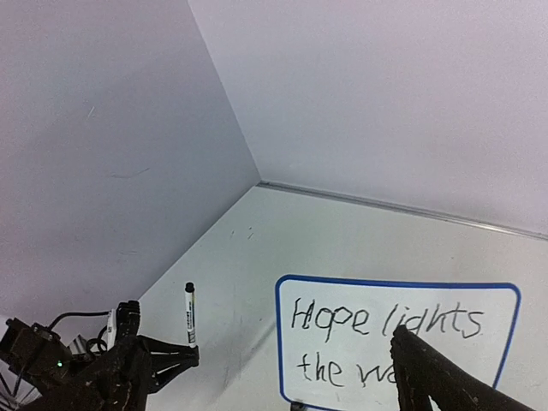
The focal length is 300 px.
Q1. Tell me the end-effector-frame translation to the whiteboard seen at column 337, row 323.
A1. 83 mm right, 187 mm down and 173 mm forward

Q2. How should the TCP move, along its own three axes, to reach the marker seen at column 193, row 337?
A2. 104 mm left, 237 mm down and 188 mm forward

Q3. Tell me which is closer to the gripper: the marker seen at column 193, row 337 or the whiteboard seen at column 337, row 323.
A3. the whiteboard

